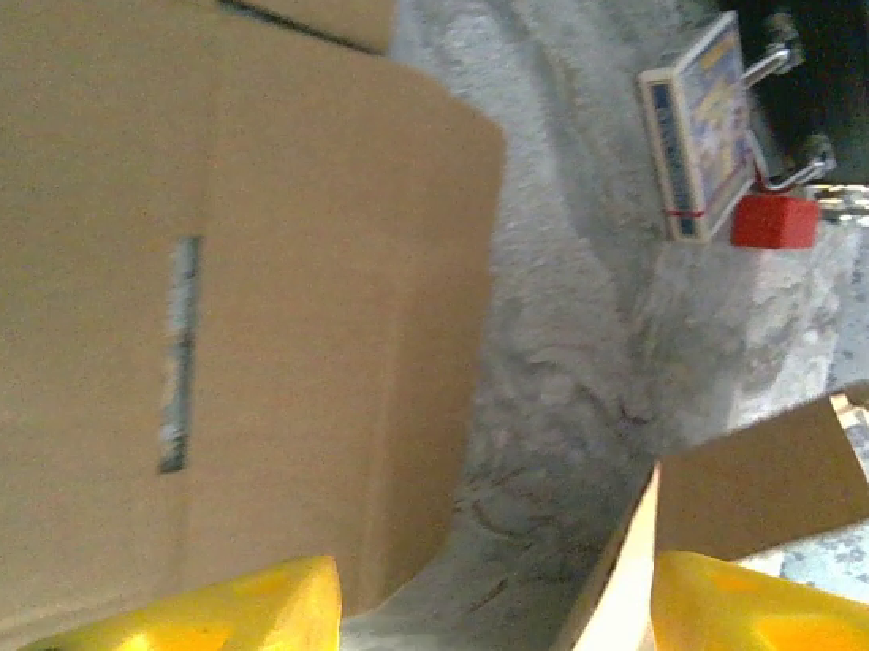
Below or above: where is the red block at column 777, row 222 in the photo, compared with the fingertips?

Above.

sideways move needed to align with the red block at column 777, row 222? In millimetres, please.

Right: 163 millimetres.

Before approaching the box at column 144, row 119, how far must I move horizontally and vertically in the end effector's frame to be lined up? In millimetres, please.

Left: 76 millimetres, up: 60 millimetres.

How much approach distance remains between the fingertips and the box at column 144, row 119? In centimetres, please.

7.4 centimetres.

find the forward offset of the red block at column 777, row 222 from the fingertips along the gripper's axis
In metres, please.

0.283 metres.

